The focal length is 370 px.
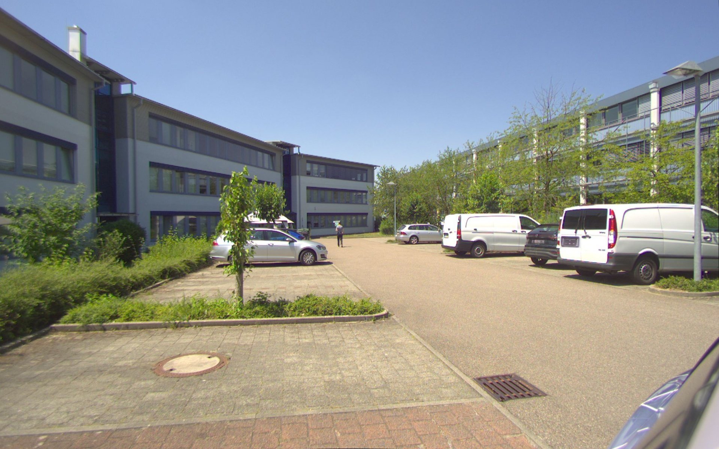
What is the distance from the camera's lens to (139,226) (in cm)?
1991

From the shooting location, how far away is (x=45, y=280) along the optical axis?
5.56m

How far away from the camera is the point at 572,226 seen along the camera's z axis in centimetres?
974

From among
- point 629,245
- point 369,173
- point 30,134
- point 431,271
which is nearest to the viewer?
point 629,245

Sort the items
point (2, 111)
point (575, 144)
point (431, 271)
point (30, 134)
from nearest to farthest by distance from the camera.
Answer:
point (431, 271), point (2, 111), point (30, 134), point (575, 144)

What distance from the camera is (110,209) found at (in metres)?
23.2

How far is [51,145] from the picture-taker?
1772 cm

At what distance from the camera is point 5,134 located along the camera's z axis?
1476 cm

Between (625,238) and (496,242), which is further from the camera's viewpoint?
(496,242)

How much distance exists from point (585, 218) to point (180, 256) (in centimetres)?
1213

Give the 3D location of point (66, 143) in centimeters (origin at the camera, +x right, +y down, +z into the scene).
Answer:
(-1407, -363, 1814)

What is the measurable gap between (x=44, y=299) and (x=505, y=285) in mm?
8757

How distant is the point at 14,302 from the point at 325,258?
12.5m

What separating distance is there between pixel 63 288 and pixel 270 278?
553cm

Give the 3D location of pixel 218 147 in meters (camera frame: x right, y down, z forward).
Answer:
(-11.70, -6.02, 31.96)

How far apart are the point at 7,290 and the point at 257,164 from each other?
3386 cm

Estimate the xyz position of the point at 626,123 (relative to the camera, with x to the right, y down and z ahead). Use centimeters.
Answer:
(1658, -567, 2269)

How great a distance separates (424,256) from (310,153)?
3196cm

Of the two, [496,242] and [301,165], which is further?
[301,165]

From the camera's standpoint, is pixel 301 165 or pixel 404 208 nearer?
pixel 404 208

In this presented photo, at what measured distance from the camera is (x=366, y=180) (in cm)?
5523

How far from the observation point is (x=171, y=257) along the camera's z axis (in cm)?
1165

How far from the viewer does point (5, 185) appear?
47.3ft
